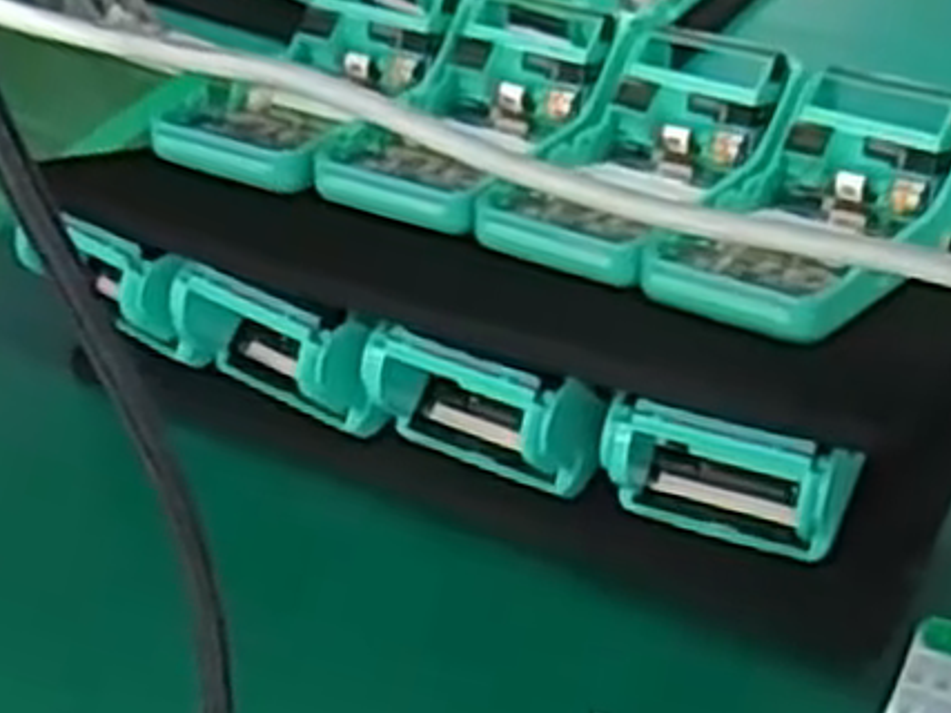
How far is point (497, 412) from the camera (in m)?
0.561
